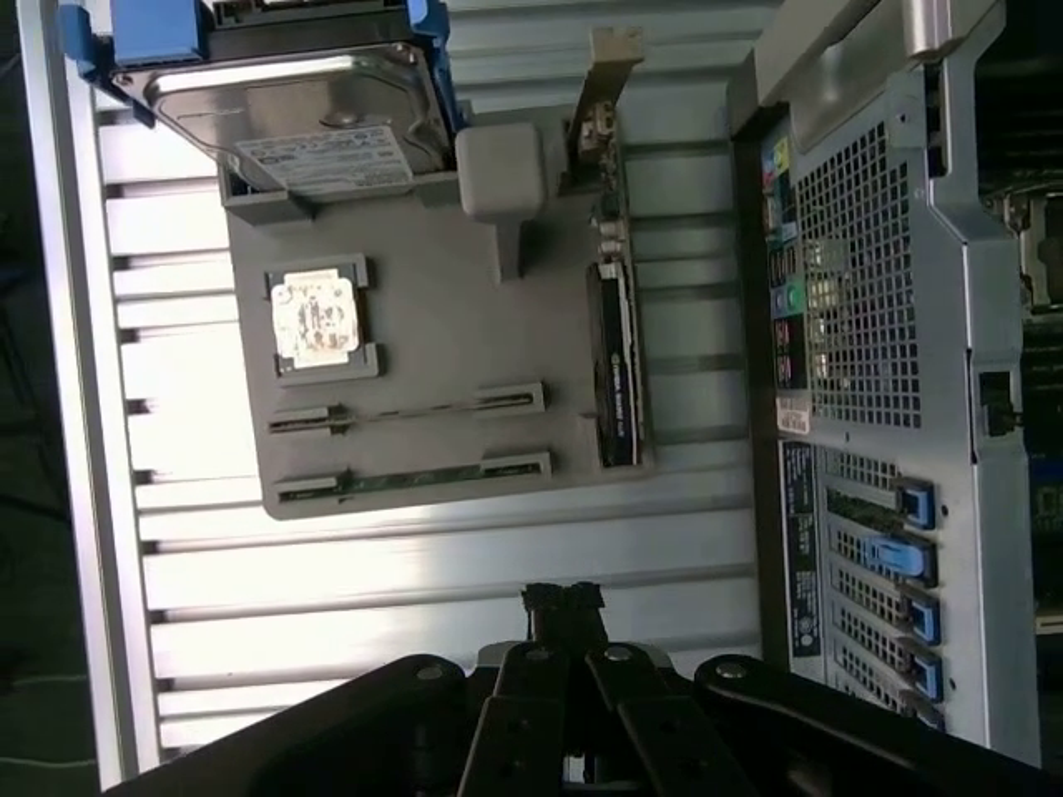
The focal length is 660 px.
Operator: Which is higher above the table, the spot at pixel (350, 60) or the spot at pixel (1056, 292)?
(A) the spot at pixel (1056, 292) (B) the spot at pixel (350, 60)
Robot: (B)
